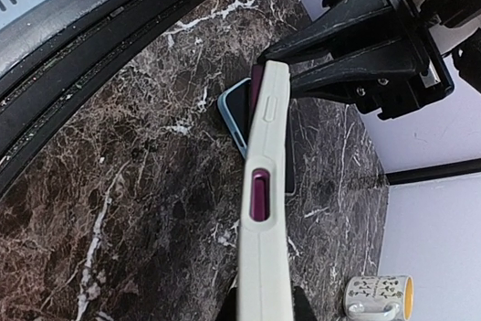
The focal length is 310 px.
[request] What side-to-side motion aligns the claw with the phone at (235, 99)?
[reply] 3.5 cm to the left.
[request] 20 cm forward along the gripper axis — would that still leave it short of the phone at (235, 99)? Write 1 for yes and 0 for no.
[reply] 1
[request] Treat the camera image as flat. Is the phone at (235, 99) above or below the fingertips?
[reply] Above.
